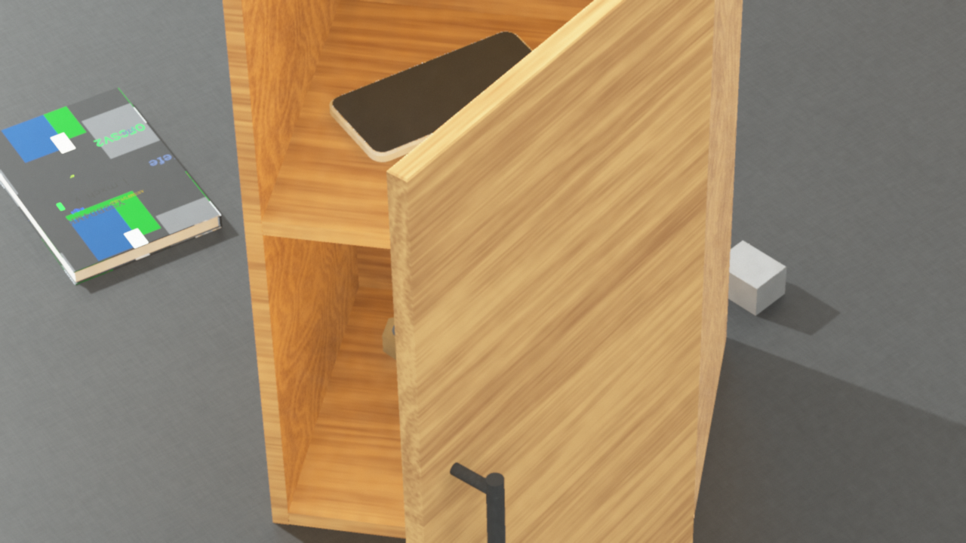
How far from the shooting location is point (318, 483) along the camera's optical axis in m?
2.172

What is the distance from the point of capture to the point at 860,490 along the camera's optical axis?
85.56 inches

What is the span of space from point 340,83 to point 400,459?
0.291m

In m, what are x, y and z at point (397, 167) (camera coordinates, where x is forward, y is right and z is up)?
(1.579, -0.044, 0.054)

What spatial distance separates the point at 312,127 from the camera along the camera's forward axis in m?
2.034

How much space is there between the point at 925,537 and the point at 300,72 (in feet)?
1.795

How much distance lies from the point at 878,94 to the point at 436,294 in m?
0.934

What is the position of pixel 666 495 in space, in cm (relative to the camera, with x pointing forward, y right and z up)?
(201.4, 12.1, -14.8)

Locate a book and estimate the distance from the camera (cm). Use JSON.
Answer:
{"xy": [101, 186], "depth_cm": 241.2}

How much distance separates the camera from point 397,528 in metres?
2.142

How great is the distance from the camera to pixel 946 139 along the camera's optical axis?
2456 mm

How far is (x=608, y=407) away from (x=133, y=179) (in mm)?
659

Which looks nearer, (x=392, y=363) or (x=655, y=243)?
(x=655, y=243)

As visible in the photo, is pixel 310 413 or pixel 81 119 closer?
pixel 310 413

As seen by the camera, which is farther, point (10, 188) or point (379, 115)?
point (10, 188)

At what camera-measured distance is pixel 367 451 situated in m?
2.195

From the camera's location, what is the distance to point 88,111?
2481mm

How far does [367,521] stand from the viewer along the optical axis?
2.144m
